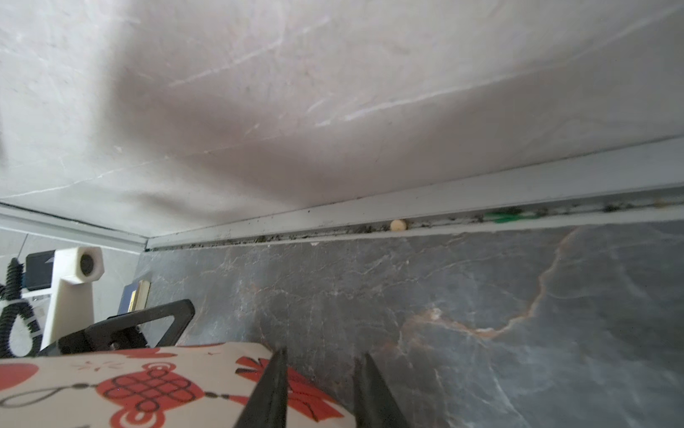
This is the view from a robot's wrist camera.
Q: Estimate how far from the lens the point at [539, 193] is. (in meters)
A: 0.149 meters, roughly.
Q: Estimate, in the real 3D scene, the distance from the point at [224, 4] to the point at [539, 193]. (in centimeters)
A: 16.0 centimeters or so.
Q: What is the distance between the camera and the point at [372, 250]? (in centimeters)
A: Roughly 19.9 centimeters.
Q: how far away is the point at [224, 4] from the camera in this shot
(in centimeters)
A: It's roughly 8.9 centimeters from the lens.
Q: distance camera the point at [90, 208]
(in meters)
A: Close to 0.395 meters.
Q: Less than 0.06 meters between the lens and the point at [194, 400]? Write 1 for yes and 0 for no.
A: 0
